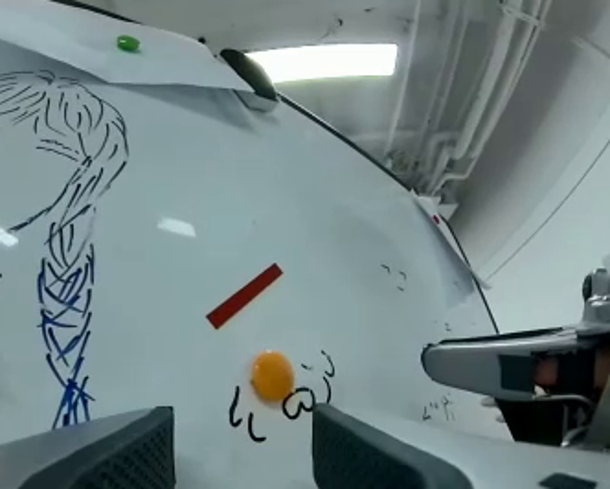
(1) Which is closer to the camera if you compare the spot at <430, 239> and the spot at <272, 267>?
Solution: spot at <272, 267>
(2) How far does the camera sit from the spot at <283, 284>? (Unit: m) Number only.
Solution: 0.209
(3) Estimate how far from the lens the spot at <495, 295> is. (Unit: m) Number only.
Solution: 2.946
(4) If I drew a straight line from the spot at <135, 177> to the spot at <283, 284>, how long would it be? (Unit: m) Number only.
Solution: 0.134
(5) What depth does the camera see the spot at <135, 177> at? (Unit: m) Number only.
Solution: 0.166
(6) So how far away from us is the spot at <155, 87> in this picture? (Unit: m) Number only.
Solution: 0.244
